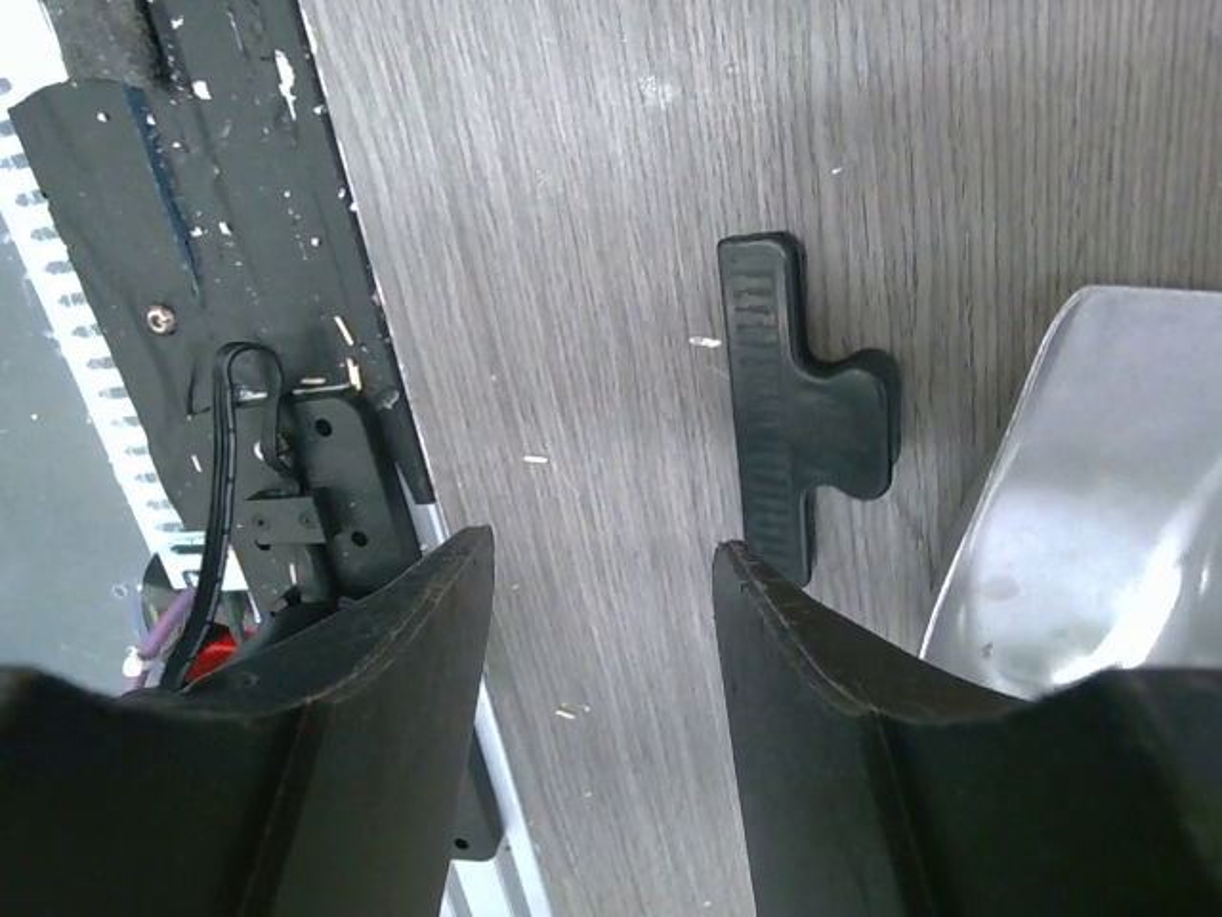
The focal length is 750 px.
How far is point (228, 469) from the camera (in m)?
0.256
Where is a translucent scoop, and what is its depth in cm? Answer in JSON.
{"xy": [1077, 497], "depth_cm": 19.9}
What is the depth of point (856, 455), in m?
0.191
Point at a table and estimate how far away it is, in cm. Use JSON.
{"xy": [602, 543], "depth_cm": 24.2}
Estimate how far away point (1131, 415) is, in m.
0.188
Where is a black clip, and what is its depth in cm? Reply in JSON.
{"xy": [793, 411], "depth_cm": 19.7}
